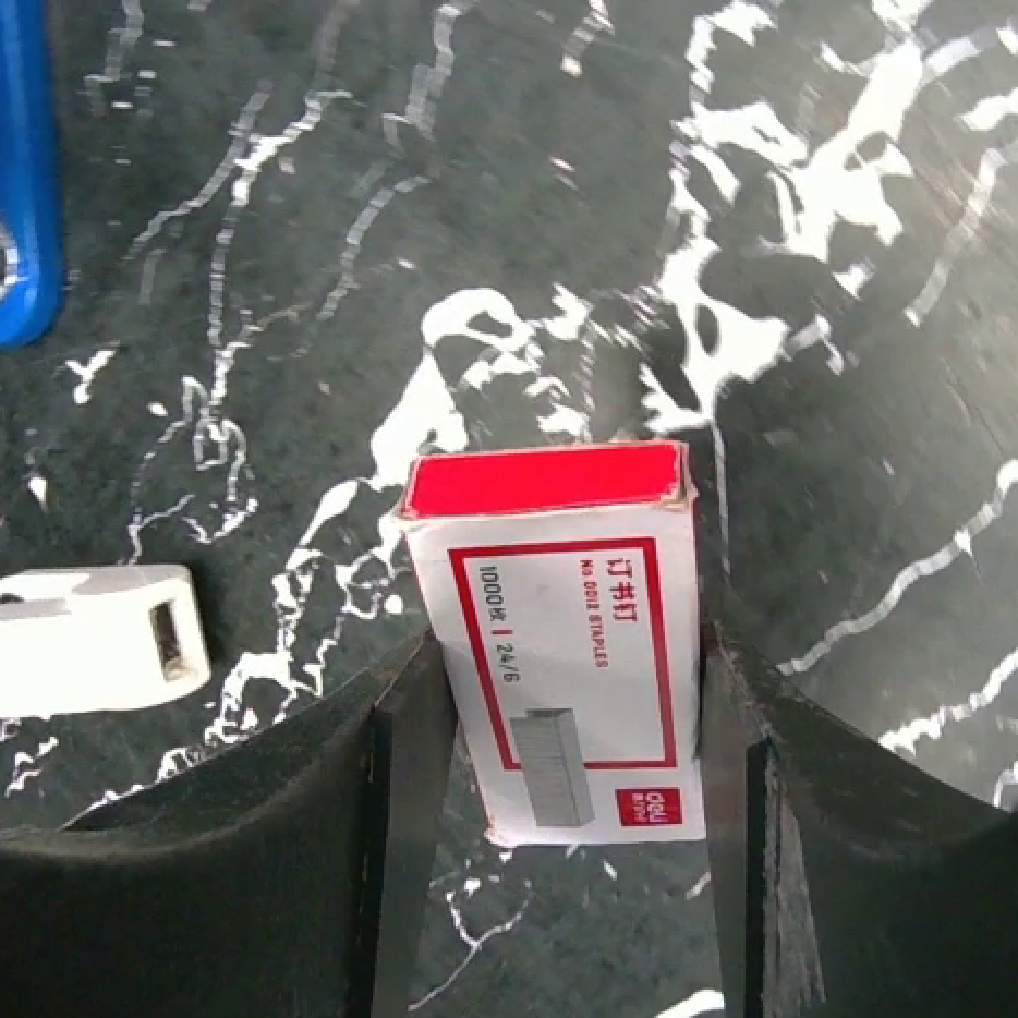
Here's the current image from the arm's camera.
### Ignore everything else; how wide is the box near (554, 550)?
4 cm

